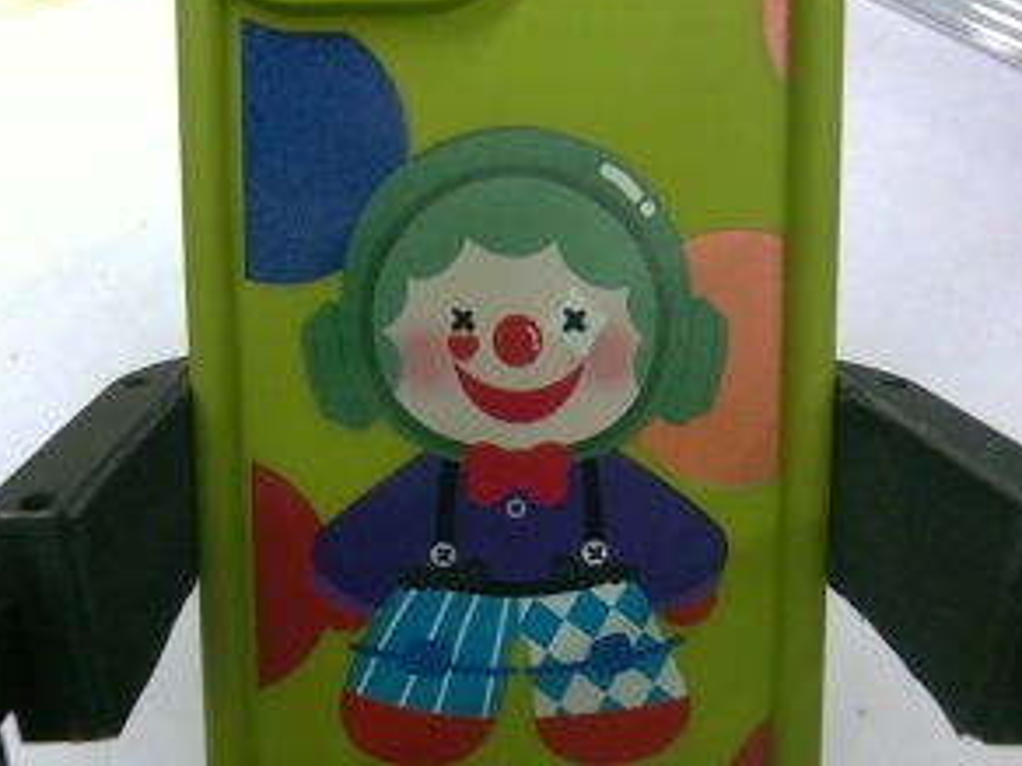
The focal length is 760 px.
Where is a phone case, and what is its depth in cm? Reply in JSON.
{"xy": [509, 110], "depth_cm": 7.7}
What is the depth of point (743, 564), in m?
0.082
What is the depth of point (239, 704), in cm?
8.2
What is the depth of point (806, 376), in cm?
7.9
